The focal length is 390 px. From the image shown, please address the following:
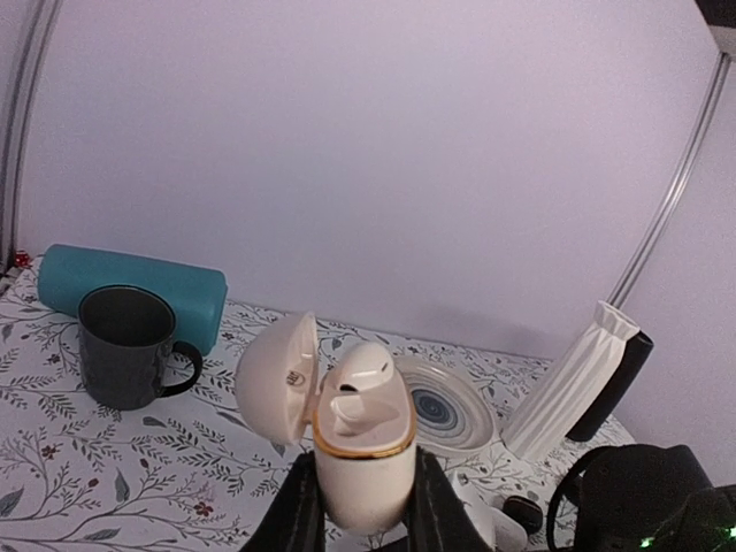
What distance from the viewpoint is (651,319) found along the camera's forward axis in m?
0.751

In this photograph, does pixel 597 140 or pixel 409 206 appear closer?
pixel 409 206

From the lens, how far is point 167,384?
0.360 metres

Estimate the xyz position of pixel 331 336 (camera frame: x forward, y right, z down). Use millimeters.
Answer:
(586, -49, 98)

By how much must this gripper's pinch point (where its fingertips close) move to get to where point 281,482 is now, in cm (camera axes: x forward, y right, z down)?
(22.5, -7.7, 14.2)

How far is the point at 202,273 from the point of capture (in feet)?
1.308

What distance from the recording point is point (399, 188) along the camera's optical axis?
552 mm

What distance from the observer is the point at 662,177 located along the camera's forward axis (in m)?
0.720

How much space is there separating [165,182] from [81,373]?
262 mm

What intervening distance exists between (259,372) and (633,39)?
836 millimetres

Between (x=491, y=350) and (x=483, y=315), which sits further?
(x=491, y=350)

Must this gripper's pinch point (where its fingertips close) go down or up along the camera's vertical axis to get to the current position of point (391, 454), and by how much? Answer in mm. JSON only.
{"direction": "up", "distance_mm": 17}

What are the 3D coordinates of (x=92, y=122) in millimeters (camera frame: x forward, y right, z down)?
(382, -337, -184)

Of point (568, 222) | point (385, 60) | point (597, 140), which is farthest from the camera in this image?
point (568, 222)

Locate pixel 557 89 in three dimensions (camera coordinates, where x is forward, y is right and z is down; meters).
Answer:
(0.544, 0.316, -0.299)

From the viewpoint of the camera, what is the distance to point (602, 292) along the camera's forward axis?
0.824 meters

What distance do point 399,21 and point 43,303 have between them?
54.9cm

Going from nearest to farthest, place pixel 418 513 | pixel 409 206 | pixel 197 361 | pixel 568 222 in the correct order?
pixel 418 513 → pixel 197 361 → pixel 409 206 → pixel 568 222

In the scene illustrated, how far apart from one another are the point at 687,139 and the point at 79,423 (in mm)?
1208

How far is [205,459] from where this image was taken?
305 mm

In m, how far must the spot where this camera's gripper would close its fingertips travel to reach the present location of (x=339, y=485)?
0.027

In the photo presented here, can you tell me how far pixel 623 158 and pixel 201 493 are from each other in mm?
868

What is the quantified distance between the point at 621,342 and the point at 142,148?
2.127 ft

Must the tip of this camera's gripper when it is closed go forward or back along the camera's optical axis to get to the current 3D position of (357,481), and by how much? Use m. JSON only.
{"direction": "back", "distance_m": 0.026}

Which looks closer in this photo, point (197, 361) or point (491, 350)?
point (197, 361)

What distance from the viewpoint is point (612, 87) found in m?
0.570

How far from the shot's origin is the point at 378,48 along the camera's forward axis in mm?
450
